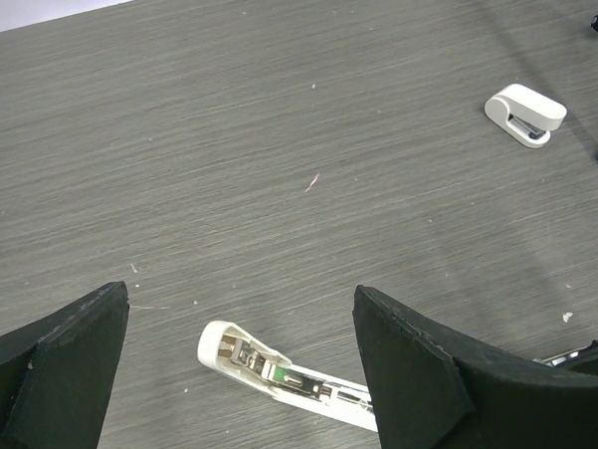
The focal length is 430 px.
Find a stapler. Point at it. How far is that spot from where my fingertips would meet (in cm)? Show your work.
Where the fingertips would meet: pixel (237, 293), depth ~ 14.9 cm
Stapler: pixel (529, 114), depth ~ 39.6 cm
Ahead = object depth - fingertip depth = 39.6 - 14.9 = 24.7 cm
Right of the fingertips ~ 26.7 cm
Down from the fingertips ~ -13.5 cm
Total distance = sqrt(ahead**2 + right**2 + down**2) = sqrt(24.7**2 + 26.7**2 + (-13.5)**2) = 38.8 cm
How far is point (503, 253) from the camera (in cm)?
37.5
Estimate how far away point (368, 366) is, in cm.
13.0
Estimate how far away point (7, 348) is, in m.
0.09
